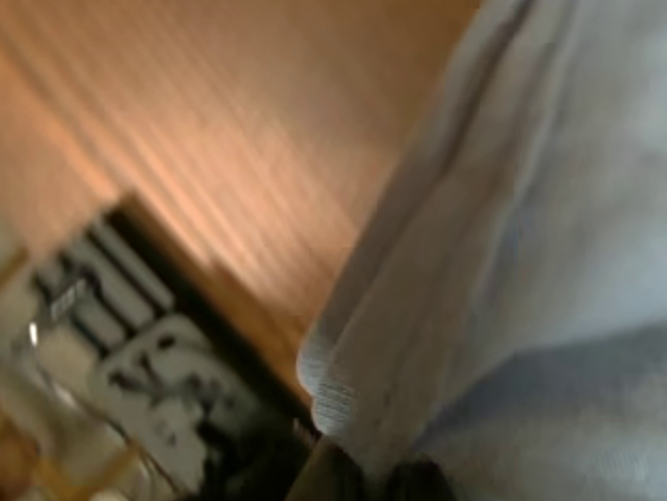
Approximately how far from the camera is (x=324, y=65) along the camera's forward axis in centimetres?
28.2

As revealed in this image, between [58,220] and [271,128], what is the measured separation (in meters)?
0.117

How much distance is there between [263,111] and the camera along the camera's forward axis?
0.295 metres

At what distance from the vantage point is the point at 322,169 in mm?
301

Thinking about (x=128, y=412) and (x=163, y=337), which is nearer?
(x=163, y=337)

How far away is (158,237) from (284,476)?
0.404ft

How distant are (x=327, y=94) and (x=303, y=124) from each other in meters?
0.017

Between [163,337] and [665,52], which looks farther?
[163,337]

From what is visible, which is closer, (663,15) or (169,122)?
(663,15)

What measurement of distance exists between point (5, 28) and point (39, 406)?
1.091m

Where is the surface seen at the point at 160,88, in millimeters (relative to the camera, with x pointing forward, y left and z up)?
(300, 73, 70)

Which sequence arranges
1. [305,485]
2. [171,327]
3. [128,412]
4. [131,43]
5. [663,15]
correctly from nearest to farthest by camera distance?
[305,485] < [663,15] < [131,43] < [171,327] < [128,412]

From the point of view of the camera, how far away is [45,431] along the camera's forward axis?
49.46 inches

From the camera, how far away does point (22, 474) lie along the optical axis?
1.183 metres

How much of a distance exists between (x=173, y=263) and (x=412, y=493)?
0.890 feet

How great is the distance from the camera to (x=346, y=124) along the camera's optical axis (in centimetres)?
29.1

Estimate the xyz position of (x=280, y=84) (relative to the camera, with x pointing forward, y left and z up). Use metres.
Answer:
(0.289, 0.022, 0.070)

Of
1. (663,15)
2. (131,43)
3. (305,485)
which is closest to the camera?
(305,485)

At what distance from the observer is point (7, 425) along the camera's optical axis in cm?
117.3

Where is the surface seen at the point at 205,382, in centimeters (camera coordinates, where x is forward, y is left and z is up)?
(32.7, 5.8, -6.1)

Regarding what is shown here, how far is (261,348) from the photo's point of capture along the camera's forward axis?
0.345 meters

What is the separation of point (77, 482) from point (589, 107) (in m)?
1.271

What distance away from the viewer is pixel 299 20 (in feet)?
0.907
